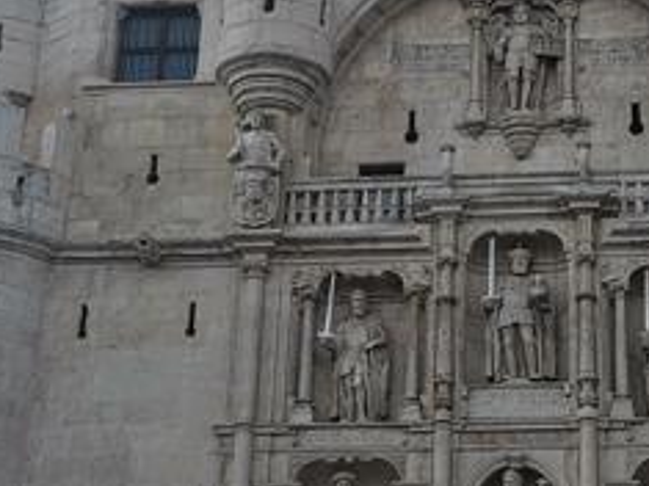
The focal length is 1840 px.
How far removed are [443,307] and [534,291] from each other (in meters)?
1.32

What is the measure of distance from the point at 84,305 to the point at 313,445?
4.15 m

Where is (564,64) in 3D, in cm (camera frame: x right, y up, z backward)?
(373, 277, -2842)

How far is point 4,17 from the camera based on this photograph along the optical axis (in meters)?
30.0

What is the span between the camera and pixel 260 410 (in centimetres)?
2635

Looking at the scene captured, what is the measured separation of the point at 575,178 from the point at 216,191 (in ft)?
17.9

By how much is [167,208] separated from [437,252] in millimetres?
4307

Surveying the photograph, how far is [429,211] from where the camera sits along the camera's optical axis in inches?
1056

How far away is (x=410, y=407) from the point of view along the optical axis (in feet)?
85.6

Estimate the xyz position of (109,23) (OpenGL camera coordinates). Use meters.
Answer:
(-3.43, 3.51, -29.66)

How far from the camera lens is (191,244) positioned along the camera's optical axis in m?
27.6

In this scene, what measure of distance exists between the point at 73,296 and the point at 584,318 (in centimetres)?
757

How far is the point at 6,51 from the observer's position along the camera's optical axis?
29.8 meters

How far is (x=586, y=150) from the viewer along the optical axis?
1059 inches

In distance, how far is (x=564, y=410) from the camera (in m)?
25.6

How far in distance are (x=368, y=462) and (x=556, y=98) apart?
21.3 ft

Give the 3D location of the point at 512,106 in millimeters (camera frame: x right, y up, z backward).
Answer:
(2880, 2099, -28124)

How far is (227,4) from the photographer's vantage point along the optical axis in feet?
94.7
